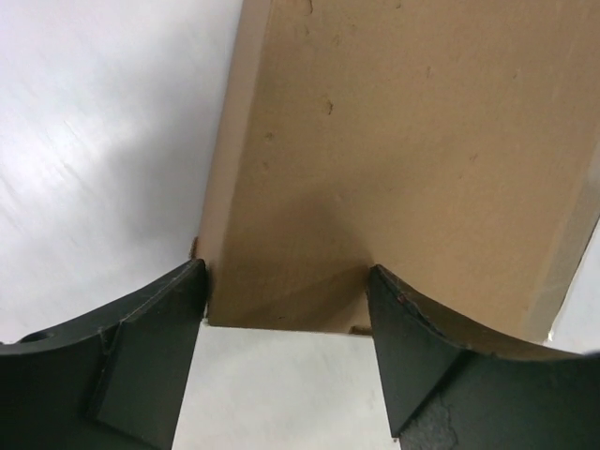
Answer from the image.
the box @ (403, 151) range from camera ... 14 centimeters.
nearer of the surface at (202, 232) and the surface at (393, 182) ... The surface at (393, 182).
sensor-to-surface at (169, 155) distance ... 17 centimeters.
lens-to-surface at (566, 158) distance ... 17 centimeters.
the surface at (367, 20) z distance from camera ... 12 centimeters.
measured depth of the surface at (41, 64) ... 15 centimeters.
